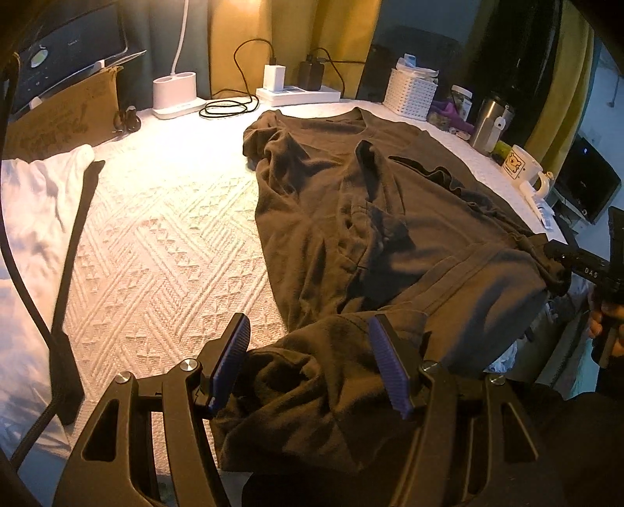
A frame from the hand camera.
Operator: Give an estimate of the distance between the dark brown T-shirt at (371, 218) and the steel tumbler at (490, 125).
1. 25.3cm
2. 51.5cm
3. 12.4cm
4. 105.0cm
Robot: 2.
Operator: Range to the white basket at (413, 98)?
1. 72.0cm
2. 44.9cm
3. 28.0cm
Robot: 2.
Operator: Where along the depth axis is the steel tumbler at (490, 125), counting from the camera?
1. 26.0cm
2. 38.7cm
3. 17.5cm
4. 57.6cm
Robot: 2.
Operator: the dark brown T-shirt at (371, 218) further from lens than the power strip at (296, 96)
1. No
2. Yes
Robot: 1.
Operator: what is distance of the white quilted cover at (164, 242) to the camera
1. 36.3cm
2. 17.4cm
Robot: 2.
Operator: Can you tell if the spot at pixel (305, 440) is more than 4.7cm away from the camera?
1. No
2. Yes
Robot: 2.
